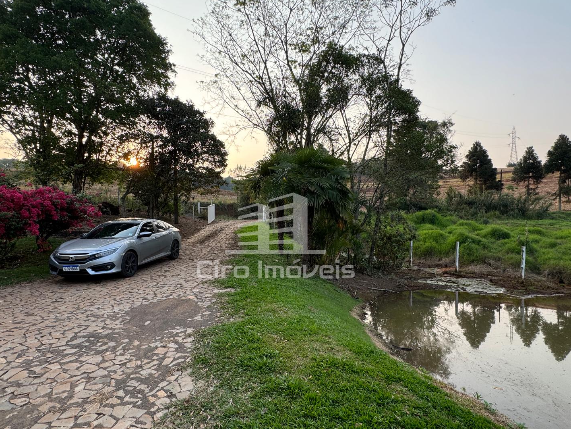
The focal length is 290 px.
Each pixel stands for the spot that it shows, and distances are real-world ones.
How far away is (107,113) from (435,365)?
45.7ft

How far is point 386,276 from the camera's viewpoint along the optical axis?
11528 mm

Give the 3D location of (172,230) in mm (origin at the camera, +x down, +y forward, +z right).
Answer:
(601, 9848, -3950)

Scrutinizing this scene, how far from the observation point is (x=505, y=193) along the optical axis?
26295 mm

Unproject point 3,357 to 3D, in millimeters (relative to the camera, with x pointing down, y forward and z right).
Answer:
(1809, 3390, -3568)

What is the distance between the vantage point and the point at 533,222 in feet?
64.3

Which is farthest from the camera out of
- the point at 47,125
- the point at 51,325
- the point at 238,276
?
the point at 47,125

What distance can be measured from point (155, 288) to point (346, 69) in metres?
9.99

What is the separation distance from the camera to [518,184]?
33350 millimetres

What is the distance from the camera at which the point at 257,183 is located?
10.4m

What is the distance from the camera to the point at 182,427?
2319 mm

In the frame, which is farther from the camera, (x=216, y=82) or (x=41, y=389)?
(x=216, y=82)

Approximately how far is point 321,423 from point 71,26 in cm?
1522

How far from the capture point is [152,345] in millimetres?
3880

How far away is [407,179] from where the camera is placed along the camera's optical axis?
456 inches

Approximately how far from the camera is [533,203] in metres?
23.6

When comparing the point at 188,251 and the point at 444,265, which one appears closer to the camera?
the point at 188,251

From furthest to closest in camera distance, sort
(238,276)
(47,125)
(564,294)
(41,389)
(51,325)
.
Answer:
(47,125), (564,294), (238,276), (51,325), (41,389)

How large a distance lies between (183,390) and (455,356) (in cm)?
530

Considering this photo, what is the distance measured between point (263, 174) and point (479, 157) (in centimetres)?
2945

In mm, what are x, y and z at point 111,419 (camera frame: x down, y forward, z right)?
(1863, 2418, -1579)

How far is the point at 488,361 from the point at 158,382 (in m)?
5.88

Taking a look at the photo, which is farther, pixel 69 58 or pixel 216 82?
pixel 216 82
